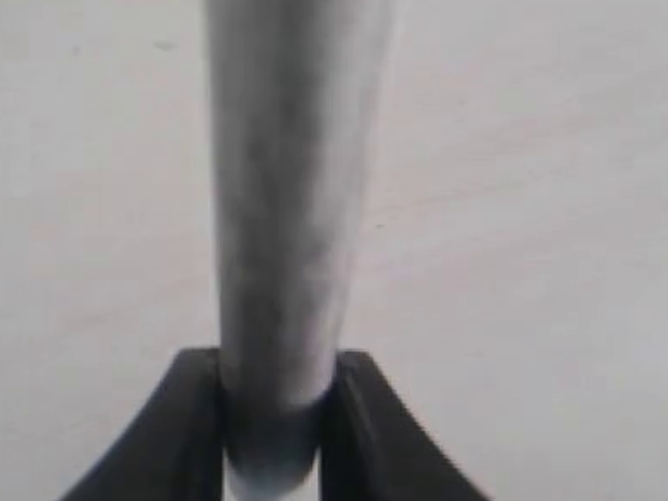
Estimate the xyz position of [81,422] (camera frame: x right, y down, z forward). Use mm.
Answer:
(-60, 41, 200)

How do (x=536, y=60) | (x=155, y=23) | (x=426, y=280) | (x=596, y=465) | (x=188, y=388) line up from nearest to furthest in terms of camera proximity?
(x=188, y=388), (x=155, y=23), (x=536, y=60), (x=426, y=280), (x=596, y=465)

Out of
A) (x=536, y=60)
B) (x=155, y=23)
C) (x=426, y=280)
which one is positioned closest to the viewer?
(x=155, y=23)

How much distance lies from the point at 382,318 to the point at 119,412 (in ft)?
0.219

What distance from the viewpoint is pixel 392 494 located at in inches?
3.25

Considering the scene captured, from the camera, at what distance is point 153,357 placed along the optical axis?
0.644 feet

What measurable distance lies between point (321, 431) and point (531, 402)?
14.1 cm

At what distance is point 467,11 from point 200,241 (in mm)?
75

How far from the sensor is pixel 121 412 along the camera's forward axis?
0.202m

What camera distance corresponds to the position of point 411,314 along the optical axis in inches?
8.31

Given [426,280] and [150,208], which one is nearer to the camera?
[150,208]

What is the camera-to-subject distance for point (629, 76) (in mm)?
193

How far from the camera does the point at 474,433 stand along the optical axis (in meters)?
0.240

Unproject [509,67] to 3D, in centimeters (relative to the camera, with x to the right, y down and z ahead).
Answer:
(3.8, -4.0, 18.3)

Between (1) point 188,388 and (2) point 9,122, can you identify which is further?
(2) point 9,122

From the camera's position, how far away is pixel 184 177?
0.574ft

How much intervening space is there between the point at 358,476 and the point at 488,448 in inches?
6.49

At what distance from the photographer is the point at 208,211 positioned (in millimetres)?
181

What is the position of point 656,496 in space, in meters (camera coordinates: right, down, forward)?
(0.099, 0.075, 0.277)

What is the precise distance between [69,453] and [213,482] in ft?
0.394

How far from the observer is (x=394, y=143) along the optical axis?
185mm

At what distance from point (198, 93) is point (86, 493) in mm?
103

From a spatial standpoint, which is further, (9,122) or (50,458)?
(50,458)
